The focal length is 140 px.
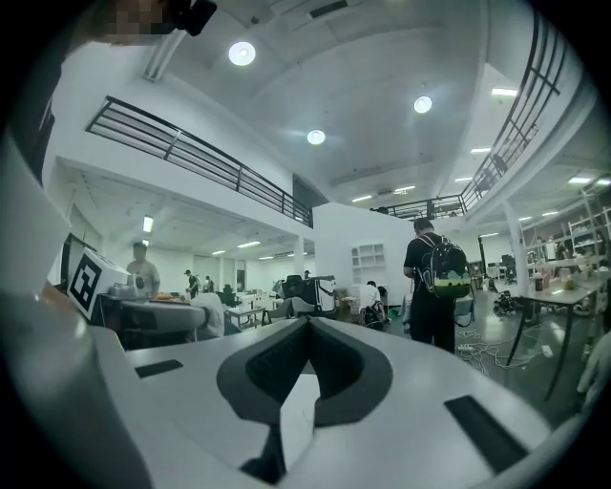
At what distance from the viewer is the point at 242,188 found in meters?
3.621

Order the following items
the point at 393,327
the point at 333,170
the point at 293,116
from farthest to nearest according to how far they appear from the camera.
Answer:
the point at 333,170
the point at 293,116
the point at 393,327

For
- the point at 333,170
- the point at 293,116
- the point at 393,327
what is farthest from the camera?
the point at 333,170

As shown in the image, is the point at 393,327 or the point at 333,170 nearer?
the point at 393,327

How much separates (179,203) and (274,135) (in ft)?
14.079

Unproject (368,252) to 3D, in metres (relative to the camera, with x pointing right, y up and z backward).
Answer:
(2.135, -0.287, -4.797)

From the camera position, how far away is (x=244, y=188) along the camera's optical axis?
11.986ft

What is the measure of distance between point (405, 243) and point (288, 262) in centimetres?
613.0

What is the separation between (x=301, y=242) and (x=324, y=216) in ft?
5.043

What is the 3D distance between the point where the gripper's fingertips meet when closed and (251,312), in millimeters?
3657

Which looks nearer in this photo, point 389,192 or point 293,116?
point 293,116

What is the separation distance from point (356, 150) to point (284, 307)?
737.2cm

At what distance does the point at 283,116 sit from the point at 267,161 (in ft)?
5.860

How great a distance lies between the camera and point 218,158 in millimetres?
3159

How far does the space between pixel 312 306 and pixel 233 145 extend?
492.9 cm

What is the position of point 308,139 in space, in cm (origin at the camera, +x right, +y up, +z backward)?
(7.9, 379.6, -457.9)

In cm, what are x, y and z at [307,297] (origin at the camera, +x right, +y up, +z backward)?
(3.4, -150.1, -393.5)

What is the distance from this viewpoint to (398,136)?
507.6cm

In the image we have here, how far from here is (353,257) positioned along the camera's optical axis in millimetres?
4994

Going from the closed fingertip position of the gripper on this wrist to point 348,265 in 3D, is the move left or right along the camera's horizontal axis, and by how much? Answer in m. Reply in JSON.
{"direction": "right", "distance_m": 1.527}

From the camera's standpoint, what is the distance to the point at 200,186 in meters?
2.594

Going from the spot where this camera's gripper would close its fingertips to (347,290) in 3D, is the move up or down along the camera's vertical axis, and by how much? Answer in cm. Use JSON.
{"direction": "down", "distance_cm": 158.2}

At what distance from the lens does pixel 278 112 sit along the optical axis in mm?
3999

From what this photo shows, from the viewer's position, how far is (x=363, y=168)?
7392 mm

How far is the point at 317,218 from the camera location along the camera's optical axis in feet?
19.560

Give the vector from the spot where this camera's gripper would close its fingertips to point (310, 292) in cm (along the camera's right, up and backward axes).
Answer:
(12.3, -132.0, -386.9)

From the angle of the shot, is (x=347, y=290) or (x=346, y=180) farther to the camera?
(x=346, y=180)
